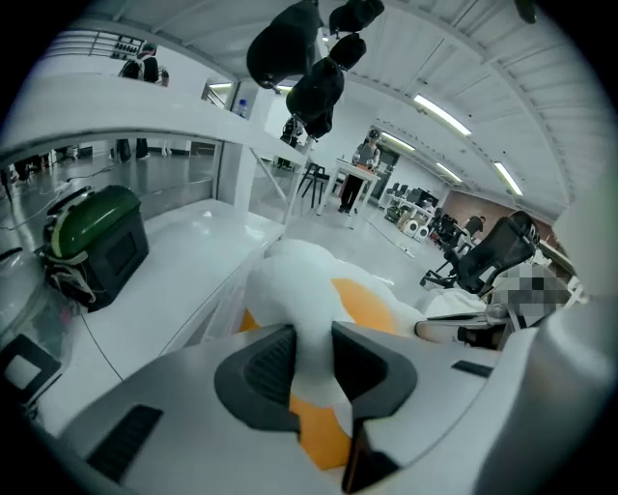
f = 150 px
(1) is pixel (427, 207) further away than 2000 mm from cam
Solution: Yep
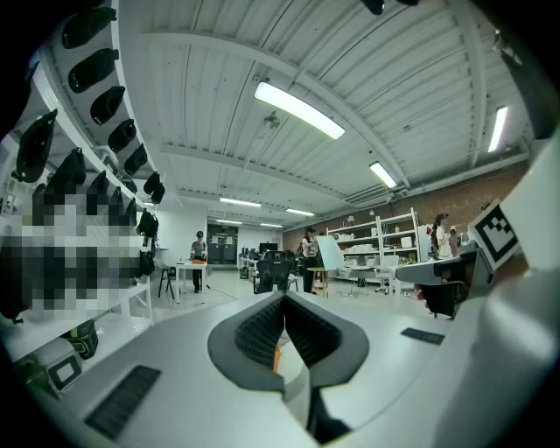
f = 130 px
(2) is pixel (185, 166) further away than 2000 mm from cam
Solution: Yep
